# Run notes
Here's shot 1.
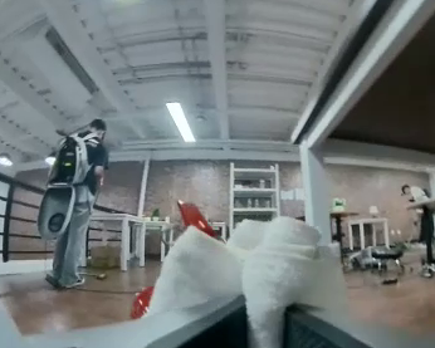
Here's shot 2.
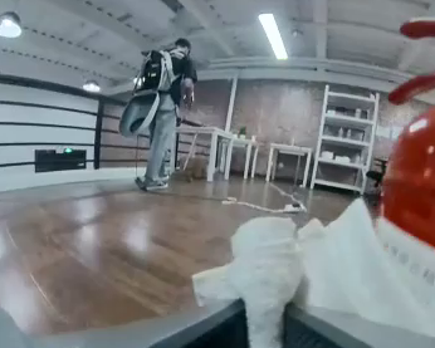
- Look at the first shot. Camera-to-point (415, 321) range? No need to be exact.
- 0.4 m
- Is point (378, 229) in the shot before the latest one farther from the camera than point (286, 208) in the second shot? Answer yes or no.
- Yes
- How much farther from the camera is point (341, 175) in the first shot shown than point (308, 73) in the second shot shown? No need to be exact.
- 0.6 m
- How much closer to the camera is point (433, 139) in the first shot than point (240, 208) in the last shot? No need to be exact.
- 1.0 m
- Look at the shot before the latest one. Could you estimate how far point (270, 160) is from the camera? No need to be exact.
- 4.5 m
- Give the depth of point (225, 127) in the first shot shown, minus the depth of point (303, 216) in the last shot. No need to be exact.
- 2.6 m
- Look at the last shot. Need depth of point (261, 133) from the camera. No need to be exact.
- 4.2 m
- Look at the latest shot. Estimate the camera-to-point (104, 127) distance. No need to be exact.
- 2.4 m
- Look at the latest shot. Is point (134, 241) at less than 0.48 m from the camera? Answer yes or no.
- No
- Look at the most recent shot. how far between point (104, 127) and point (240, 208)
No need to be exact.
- 2.1 m
